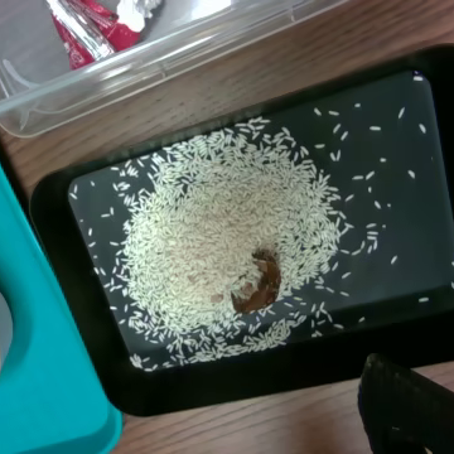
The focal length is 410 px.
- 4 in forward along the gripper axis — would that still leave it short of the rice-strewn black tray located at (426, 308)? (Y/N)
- Y.
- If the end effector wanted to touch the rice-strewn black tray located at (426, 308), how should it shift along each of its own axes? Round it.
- The TCP reaches the rice-strewn black tray located at (426, 308) after a tool-frame translation of 0.18 m right, 0.10 m down and 0.17 m forward.
